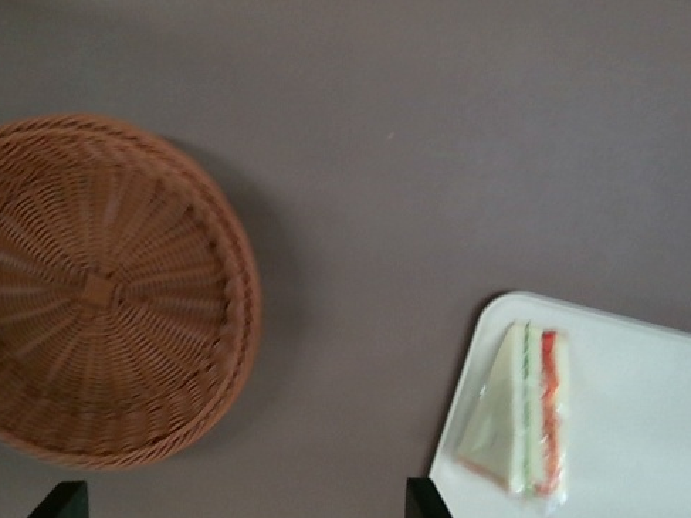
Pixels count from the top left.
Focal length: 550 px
Q: Quick one: depth of the round brown wicker basket @ x=81, y=290? (in inches)
A: The camera is 18.7 inches from the round brown wicker basket @ x=81, y=290.
Q: Depth of the cream tray @ x=676, y=490 from the viewer? (in inches)
A: The depth is 20.2 inches.
Q: The round brown wicker basket @ x=81, y=290 to the sandwich @ x=521, y=412, how far? (in inches)
A: I get 16.0 inches.
Q: Camera-to-sandwich @ x=521, y=412 range? (in inches)
A: It's 19.7 inches away.
Q: The surface at x=144, y=460 — depth? (in inches)
A: 17.9 inches.
Q: Depth estimate for the surface at x=521, y=168, please. (in inches)
A: That's 18.6 inches.
Q: Could you check if the surface at x=132, y=139 is closer to the camera than 9 inches?
A: No
Q: The surface at x=494, y=94 is how far from the camera? (in inches)
A: Looks like 18.3 inches.
